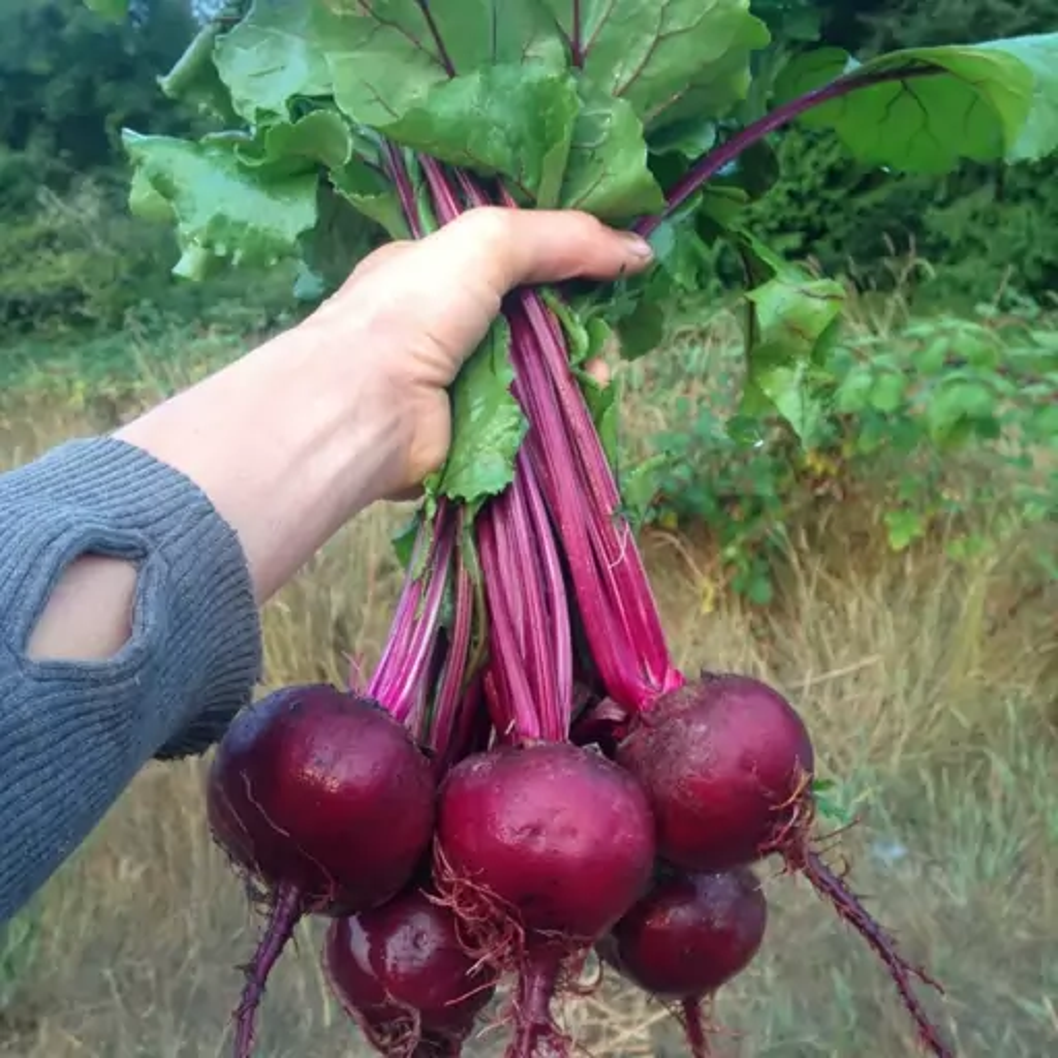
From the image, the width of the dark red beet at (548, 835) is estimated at 75 mm.
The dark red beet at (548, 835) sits 686 mm from the camera.
